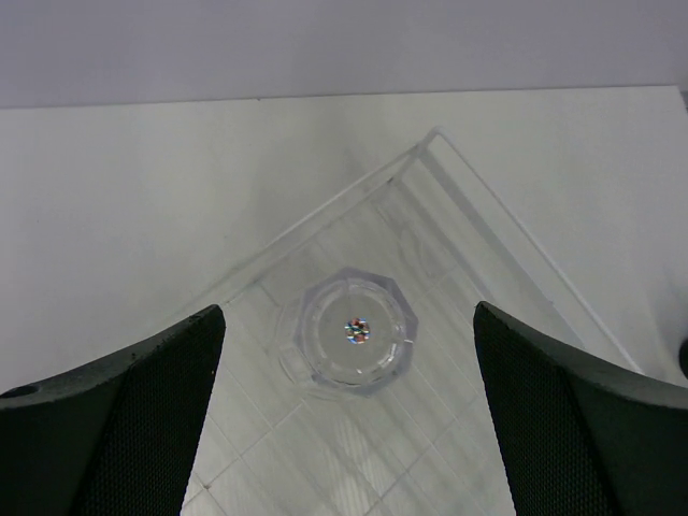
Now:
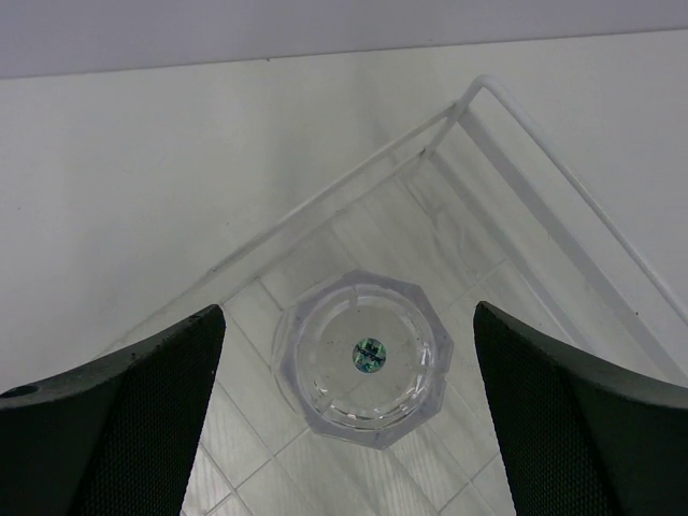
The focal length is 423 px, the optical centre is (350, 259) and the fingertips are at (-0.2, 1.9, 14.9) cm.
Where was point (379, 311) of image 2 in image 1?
[364, 298]
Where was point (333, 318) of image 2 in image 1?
[330, 304]
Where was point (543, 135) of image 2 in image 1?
[484, 171]
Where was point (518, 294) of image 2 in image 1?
[466, 294]
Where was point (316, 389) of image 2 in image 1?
[318, 356]
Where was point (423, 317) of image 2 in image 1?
[396, 303]
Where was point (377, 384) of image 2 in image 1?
[364, 350]
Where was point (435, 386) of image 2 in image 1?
[406, 352]
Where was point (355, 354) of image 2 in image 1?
[347, 329]
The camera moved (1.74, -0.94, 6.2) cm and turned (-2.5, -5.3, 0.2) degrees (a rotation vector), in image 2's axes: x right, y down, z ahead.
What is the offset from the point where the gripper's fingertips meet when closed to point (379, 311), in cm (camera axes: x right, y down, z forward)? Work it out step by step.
In image 1: (364, 298)
Lens distortion: small
Corrected for the turn = (364, 298) rotated by (2.5, 5.3, -0.2) degrees = (403, 280)
Parallax in y = 280 - 311 = -31 px
Pixels from centre = 280 - 259 = 21 px
Depth = (focal length × move down - pixels from centre × move ahead) / parallax = (423 × (-0.94) - 21 × 6.2) / (-31) = (-397.62 - 130.2) / (-31) = -527.82 / (-31) = 17.0 cm
Right of the camera = (x - centre x) × depth / focal length = (379 - 350) × 17.0 / 423 = 1.2 cm
Down from the camera = (y - centre y) × depth / focal length = (311 - 259) × 17.0 / 423 = 2.1 cm
Offset = (right, down, depth) - fingertips = (1.2, 2.1, 17.0) - (-0.2, 1.9, 14.9) = (1.4, 0.2, 2.1) cm
Would the fingertips close on that exact spot? maybe
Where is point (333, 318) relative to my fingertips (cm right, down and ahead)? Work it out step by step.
In image 1: (330, 304)
Lens distortion: small
Corrected for the turn = (330, 304) rotated by (2.5, 5.3, -0.2) degrees = (369, 285)
Parallax in x = 369 - 333 = 36 px
Pixels from centre = 369 - 350 = 19 px
Depth = (focal length × move right - pixels from centre × move ahead) / parallax = (423 × 1.74 - 19 × 6.2) / 36 = (736.02 - 117.8) / 36 = 618.22 / 36 = 17.2 cm
Right of the camera = (x - centre x) × depth / focal length = (333 - 350) × 17.2 / 423 = -0.7 cm
Down from the camera = (y - centre y) × depth / focal length = (318 - 259) × 17.2 / 423 = 2.4 cm
Offset = (right, down, depth) - fingertips = (-0.7, 2.4, 17.2) - (-0.2, 1.9, 14.9) = (-0.5, 0.5, 2.3) cm
Would the fingertips close on that exact spot? no
